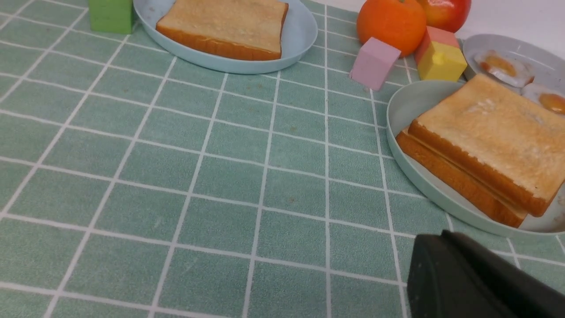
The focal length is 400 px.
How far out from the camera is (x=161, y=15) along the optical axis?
409 mm

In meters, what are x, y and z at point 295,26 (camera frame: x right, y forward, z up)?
(0.012, 0.464, 0.160)

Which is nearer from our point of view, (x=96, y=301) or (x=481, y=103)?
(x=96, y=301)

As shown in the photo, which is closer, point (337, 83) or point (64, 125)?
point (64, 125)

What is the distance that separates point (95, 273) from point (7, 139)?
0.127 metres

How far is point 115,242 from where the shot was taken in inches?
9.40

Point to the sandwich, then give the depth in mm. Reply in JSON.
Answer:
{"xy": [485, 141], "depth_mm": 336}

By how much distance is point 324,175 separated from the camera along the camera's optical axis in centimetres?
32.7

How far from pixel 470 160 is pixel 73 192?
0.954 feet

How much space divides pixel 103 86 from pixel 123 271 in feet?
0.597

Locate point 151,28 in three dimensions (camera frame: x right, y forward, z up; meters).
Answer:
(-0.126, 0.375, 0.127)

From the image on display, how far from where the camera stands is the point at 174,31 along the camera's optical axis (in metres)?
0.380

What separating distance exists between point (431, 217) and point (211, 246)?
0.578 feet

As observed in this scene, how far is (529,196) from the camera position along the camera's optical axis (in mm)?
297

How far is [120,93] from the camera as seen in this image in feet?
1.114

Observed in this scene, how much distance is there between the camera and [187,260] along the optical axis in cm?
24.2

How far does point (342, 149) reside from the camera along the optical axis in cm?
35.6

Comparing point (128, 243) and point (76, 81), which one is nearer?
point (128, 243)
